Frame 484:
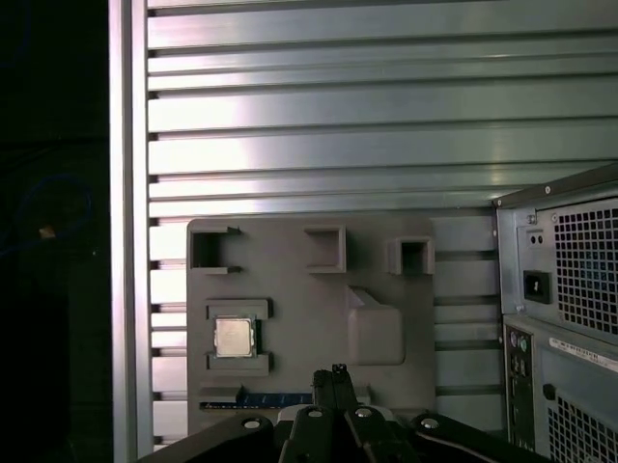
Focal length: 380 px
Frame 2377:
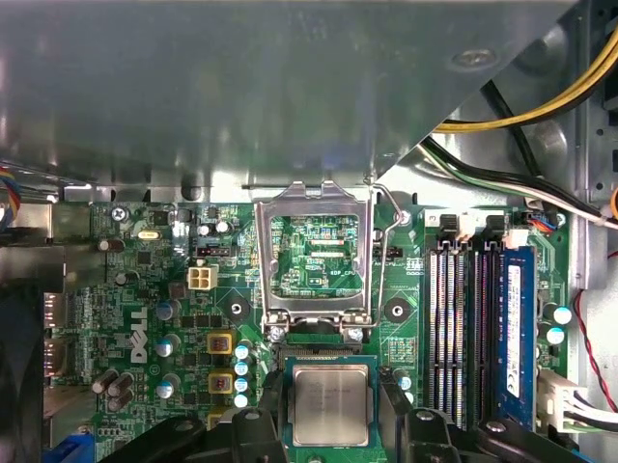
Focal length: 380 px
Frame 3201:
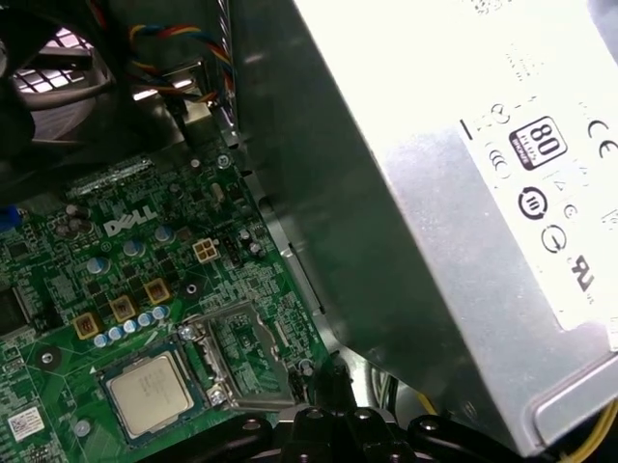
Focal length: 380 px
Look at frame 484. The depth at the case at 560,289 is 27.2 centimeters.
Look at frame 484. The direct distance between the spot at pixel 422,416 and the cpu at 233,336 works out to 24.0 centimeters.
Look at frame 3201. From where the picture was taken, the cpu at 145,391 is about 18.4 centimeters away.
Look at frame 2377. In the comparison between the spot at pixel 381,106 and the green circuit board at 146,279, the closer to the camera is the spot at pixel 381,106.
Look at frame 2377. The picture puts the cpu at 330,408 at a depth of 15.1 centimeters.
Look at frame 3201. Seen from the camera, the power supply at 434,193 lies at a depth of 7.3 centimeters.
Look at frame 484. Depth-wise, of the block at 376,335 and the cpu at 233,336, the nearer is the block.
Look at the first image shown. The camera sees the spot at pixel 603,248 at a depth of 22.8 centimeters.
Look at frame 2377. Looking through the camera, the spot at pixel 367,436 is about 15.2 centimeters away.
